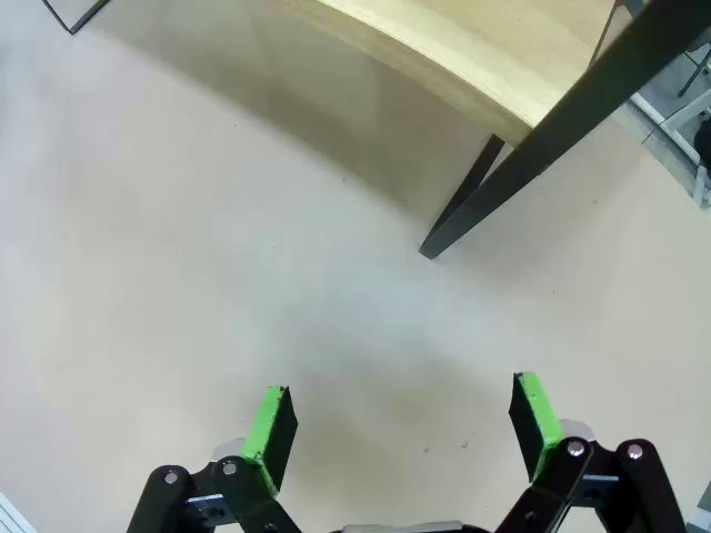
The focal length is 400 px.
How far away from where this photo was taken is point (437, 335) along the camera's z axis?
230 mm

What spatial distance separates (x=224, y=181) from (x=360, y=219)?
88 millimetres

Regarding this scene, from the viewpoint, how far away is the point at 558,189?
0.241 meters

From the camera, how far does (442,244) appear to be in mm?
211

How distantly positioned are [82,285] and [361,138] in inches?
8.19

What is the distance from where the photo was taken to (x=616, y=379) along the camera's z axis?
0.227m

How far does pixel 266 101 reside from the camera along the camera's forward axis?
0.805 feet

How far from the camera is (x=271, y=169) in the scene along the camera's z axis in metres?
0.240

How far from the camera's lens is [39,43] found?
0.254 metres

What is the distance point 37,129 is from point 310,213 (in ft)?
0.804

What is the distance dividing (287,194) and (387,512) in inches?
8.03

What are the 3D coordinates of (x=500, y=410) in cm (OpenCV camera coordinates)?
(9.3, 8.1, 22.5)

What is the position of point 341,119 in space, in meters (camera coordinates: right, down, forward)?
(-0.004, -0.100, 0.243)

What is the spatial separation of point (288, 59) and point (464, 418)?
0.853 ft

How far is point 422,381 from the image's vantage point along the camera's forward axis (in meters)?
0.227

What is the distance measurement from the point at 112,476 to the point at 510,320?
11.04 inches

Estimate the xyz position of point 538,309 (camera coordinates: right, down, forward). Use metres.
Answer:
(0.119, 0.020, 0.232)

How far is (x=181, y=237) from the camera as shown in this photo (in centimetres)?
23.5
